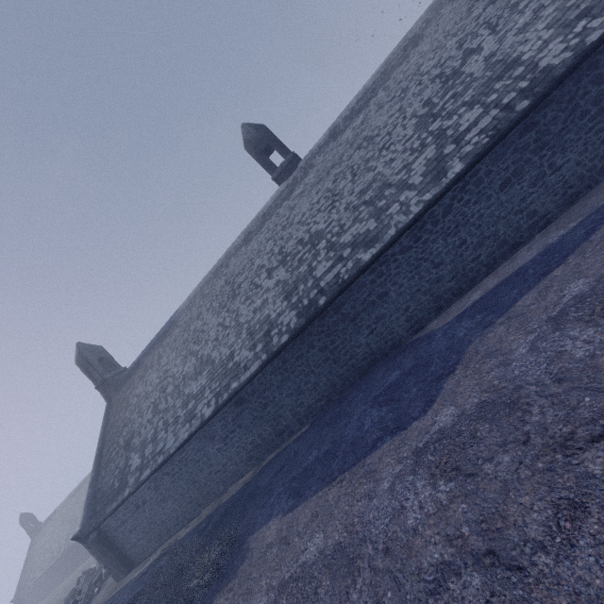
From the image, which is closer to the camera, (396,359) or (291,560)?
(291,560)

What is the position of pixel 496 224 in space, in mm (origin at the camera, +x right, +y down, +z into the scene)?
(5808, -2320, 9000)

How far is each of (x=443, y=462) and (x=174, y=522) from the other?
1493 cm

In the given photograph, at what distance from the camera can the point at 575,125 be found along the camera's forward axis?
26.8 feet

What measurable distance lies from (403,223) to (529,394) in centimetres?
639

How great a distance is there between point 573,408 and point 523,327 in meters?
2.45

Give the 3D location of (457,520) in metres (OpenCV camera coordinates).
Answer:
(1.90, 2.67, 3.69)

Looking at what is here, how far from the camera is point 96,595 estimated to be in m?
17.2

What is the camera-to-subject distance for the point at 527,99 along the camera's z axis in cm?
828

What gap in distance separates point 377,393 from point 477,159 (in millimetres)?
7303

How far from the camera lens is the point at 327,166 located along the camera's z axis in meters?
14.6

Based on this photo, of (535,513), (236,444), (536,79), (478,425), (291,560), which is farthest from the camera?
(236,444)

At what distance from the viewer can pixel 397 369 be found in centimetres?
898

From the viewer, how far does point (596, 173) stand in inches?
324

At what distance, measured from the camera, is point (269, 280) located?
44.4ft

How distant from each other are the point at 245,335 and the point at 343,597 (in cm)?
975

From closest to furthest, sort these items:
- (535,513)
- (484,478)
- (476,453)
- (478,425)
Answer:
1. (535,513)
2. (484,478)
3. (476,453)
4. (478,425)

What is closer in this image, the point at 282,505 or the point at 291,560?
the point at 291,560

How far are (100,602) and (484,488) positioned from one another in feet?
68.4

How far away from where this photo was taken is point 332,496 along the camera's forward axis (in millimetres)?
6258

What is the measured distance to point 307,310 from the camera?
10969 millimetres

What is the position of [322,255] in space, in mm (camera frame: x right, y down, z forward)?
(784, -1805, 11672)

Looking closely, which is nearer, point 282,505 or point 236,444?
point 282,505
